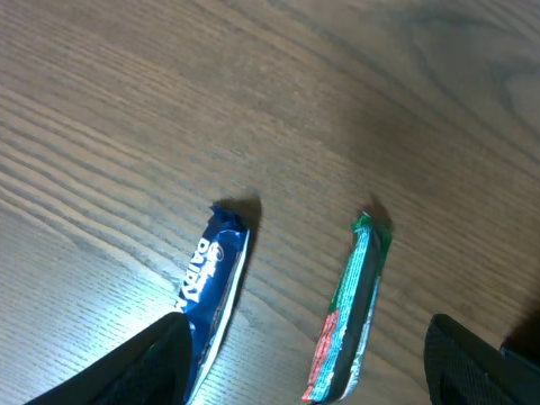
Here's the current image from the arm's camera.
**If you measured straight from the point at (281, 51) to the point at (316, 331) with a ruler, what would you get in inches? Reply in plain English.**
Somewhere around 8.2 inches.

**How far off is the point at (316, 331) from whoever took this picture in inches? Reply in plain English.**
Depth: 10.5 inches.

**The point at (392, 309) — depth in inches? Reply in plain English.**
Roughly 10.4 inches.

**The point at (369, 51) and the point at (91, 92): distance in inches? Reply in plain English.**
Approximately 8.1 inches.

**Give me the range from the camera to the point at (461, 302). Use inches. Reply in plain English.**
I'd say 10.4 inches.

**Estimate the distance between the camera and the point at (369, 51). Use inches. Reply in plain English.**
That's 10.6 inches.

